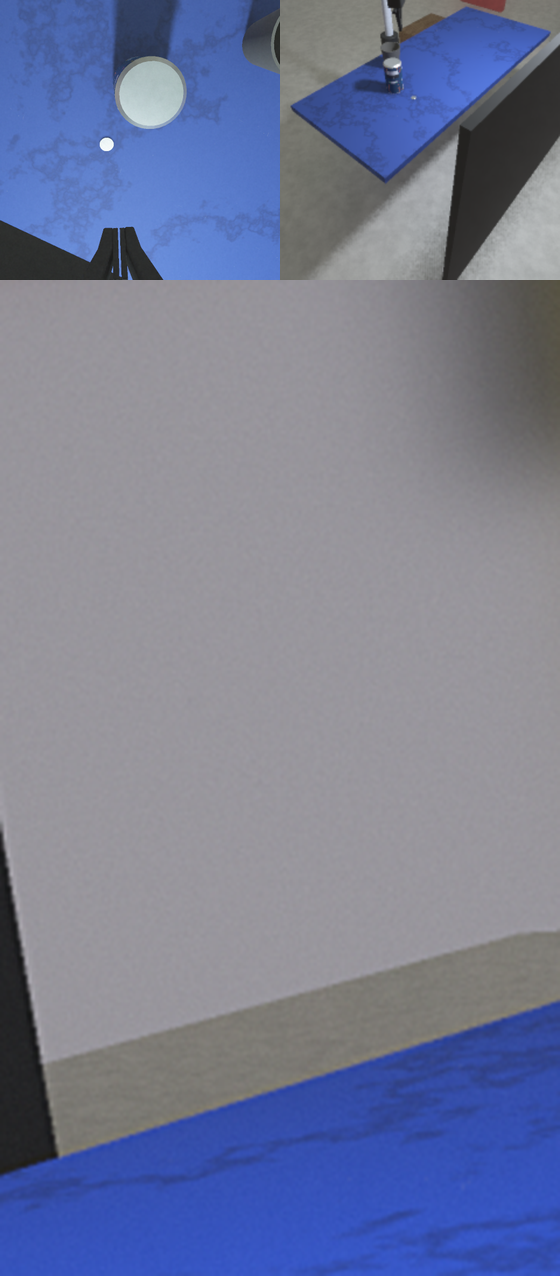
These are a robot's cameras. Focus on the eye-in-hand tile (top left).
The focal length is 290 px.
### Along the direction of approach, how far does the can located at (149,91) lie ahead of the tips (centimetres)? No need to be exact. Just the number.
14

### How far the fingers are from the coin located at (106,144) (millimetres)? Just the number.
260

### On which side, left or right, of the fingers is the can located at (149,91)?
right

